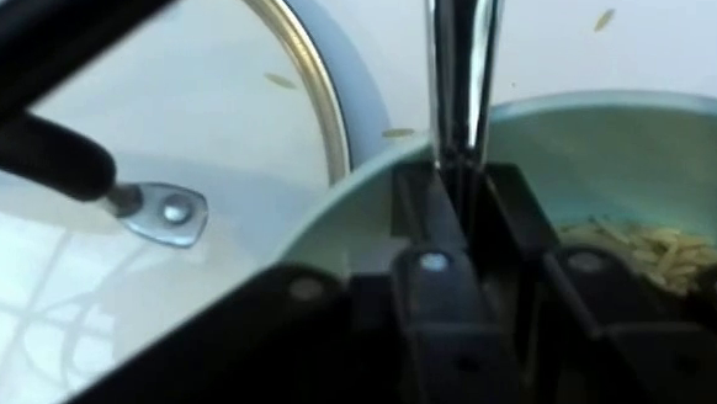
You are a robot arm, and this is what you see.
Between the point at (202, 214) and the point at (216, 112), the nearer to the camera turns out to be the point at (202, 214).
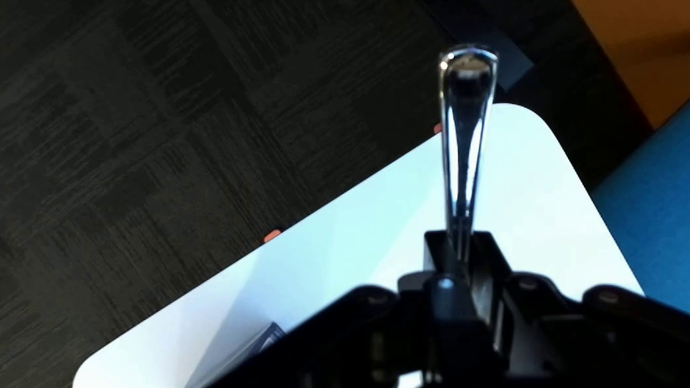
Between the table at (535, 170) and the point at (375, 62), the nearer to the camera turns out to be the table at (535, 170).
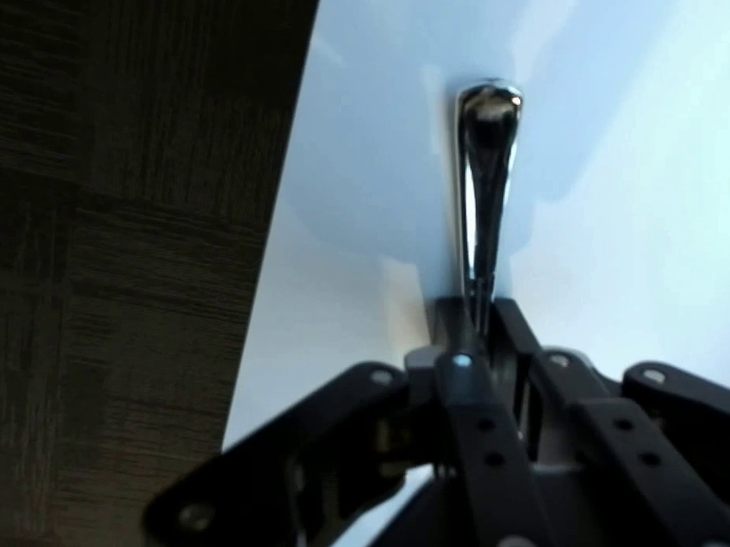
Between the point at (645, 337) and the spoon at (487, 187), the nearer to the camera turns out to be the spoon at (487, 187).
